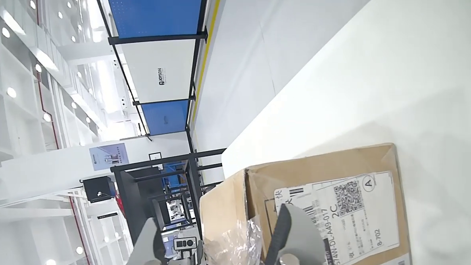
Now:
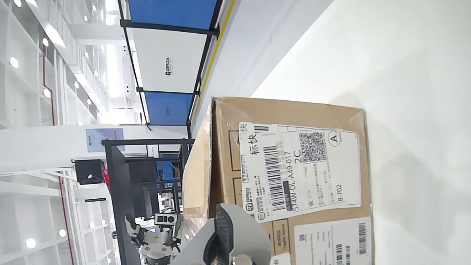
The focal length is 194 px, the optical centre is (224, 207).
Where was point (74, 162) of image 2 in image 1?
[83, 182]
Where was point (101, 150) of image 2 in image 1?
[107, 167]
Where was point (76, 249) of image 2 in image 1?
[95, 264]
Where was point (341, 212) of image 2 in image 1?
[380, 256]
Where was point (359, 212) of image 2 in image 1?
[398, 251]
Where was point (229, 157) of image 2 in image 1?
[268, 226]
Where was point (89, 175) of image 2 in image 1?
[99, 193]
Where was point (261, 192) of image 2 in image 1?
hidden
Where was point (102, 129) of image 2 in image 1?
[105, 146]
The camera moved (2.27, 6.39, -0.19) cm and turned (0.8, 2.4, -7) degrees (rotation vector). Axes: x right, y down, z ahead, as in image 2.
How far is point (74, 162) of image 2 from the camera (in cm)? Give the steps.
Same point in image 1: (83, 182)
Lens distortion: small
Corrected for the turn = (83, 182) rotated by (-0.8, -2.4, 7) degrees = (75, 166)
Parallax in y = 166 - 162 = 4 px, too small to triangulate
Depth by eye ≈ 280.7 cm
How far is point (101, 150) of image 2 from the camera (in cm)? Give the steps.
Same point in image 1: (107, 167)
Lens distortion: small
Corrected for the turn = (107, 167) rotated by (-0.8, -2.4, 7) degrees = (102, 154)
Parallax in y = 154 - 150 = 4 px, too small to triangulate
Depth by eye ≈ 281.2 cm
